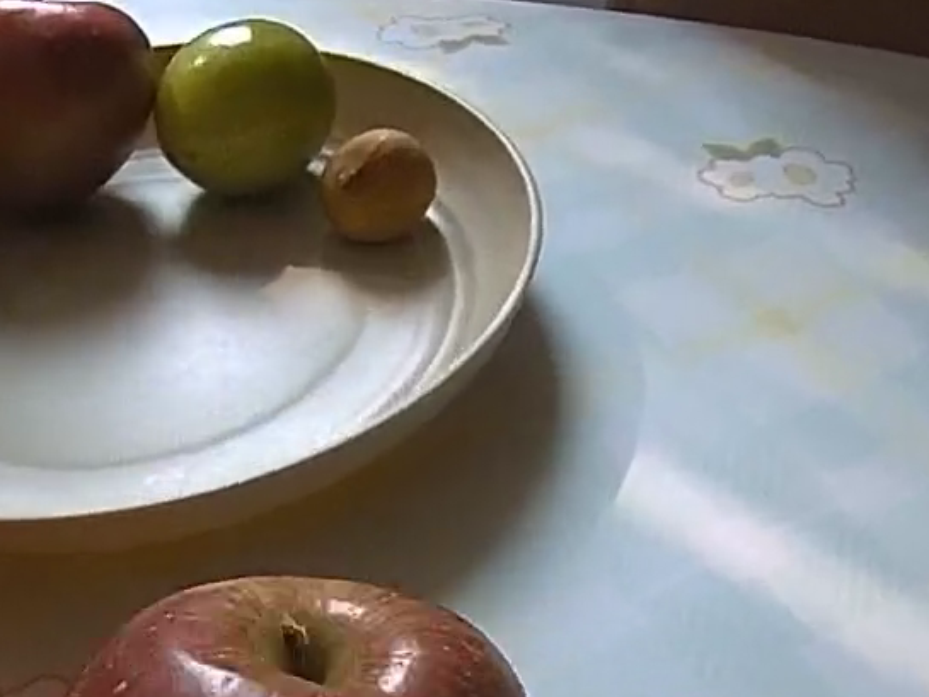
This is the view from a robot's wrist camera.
Prompt: With a horizontal ruler's zero at the left edge of the photo, which has the smaller reading, the red apple or the small brown fruit at (379, 184)?
Options: the red apple | the small brown fruit
Response: the red apple

Prompt: To shift a zoomed-in viewing window from the red apple over to the small brown fruit at (379, 184), would the window move left or right?
Options: left | right
Response: right

Prompt: Measured horizontally, which side edge of the photo is a longer distance from the green fruit at (246, 106): right or left?
Options: left | right
Response: right

Prompt: Suppose a fan blew on the cream plate at (176, 387) from the side that faces the centre of the picture. Which way would it get pushed, left or right?
Options: left | right
Response: left

